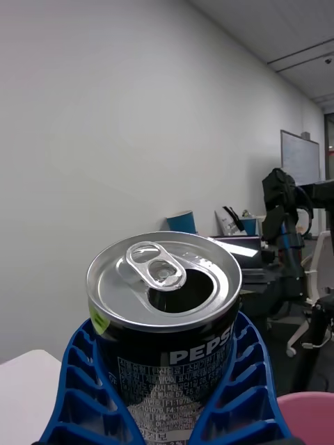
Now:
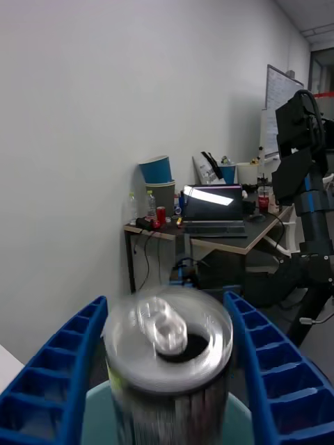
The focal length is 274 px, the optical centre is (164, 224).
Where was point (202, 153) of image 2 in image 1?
[223, 207]
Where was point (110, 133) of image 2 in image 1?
[142, 192]
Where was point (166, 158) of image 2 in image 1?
[190, 213]
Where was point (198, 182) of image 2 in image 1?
[221, 234]
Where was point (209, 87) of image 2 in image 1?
[228, 150]
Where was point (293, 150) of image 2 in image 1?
[276, 206]
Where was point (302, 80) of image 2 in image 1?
[318, 139]
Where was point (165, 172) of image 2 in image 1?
[189, 225]
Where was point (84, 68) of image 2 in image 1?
[123, 142]
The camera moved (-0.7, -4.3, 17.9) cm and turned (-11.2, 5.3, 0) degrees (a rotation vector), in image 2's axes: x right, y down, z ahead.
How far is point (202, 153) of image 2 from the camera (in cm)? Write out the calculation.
In image 1: (223, 207)
Lens distortion: small
With the camera's turn undone = (223, 207) rotated by (11.2, -5.3, 0) degrees = (198, 153)
Disparity in x = 198 - 202 = -4 px, too small to triangulate
Estimated depth ≈ 236.9 cm
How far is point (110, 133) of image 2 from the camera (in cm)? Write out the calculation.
In image 1: (142, 192)
Lens distortion: small
With the camera's turn undone = (142, 192) rotated by (11.2, -5.3, 0) degrees = (115, 135)
Disparity in x = 115 - 110 = 5 px, too small to triangulate
Estimated depth ≈ 152.8 cm
